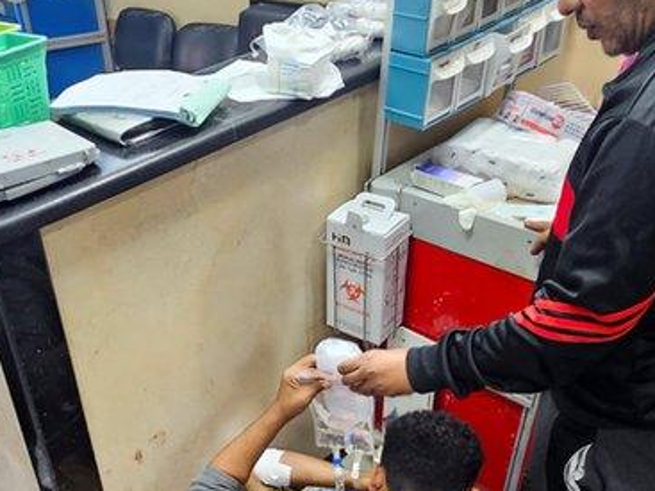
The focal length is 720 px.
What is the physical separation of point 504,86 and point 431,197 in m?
0.51

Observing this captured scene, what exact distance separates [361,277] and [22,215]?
2.95ft

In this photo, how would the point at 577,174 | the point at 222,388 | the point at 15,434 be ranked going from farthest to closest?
the point at 222,388, the point at 15,434, the point at 577,174

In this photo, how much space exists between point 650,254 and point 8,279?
953 mm

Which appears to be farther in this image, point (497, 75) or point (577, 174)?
point (497, 75)

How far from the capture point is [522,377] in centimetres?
118

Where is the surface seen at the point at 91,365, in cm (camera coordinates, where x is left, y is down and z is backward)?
(48, 24, -137)

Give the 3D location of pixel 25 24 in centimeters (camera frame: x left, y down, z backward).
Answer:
(174, -126, -407)

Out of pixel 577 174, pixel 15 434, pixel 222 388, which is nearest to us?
pixel 577 174

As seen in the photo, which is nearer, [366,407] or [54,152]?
[54,152]

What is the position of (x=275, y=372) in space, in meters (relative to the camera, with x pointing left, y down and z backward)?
(0.15, 0.35, -1.93)

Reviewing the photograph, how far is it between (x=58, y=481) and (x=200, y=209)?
0.64 metres

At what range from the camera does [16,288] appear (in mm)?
1168

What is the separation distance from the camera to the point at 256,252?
1696 millimetres

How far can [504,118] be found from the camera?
2.11 meters

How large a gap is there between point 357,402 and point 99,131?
99 cm

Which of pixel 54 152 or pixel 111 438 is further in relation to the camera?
pixel 111 438

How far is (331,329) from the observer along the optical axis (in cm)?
206

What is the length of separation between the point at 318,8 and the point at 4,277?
4.22 feet

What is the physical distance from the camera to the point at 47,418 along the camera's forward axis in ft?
4.24

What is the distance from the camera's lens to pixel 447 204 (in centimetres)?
173

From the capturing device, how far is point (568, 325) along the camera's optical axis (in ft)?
3.63

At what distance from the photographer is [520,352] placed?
1150 millimetres
